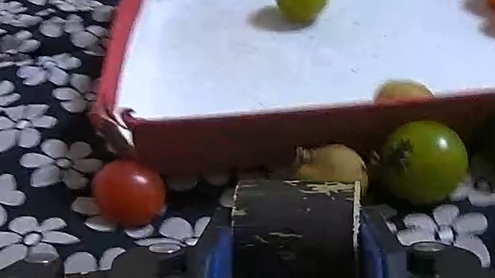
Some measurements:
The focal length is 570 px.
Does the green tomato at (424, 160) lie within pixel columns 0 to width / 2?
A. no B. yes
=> A. no
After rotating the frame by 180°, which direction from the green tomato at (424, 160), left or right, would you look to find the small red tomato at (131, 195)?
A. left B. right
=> B. right
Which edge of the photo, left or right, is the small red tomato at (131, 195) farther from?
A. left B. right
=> B. right
